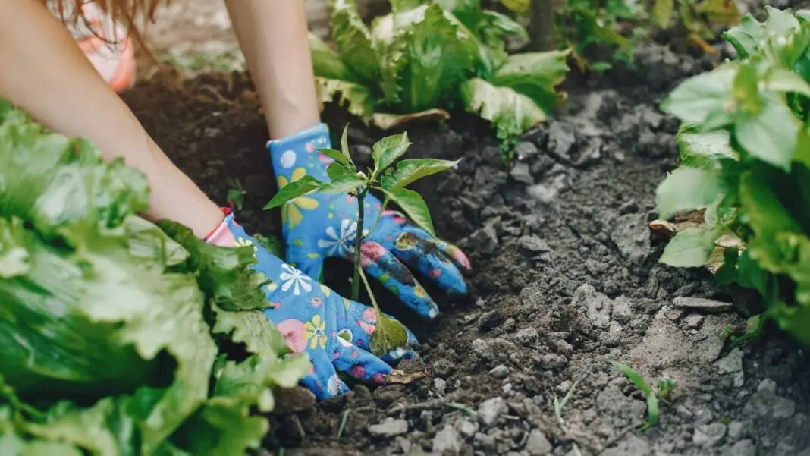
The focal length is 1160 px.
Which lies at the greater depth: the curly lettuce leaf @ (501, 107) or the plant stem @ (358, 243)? The curly lettuce leaf is further away.
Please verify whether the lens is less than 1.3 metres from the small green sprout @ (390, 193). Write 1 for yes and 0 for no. 1
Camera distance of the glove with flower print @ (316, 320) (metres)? Roughly 0.958 metres from the viewpoint.
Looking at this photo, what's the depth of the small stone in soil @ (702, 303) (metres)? 0.945 metres.
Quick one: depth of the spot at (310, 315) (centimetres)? Around 95.8 centimetres.
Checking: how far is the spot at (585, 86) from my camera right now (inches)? That's 49.3 inches.
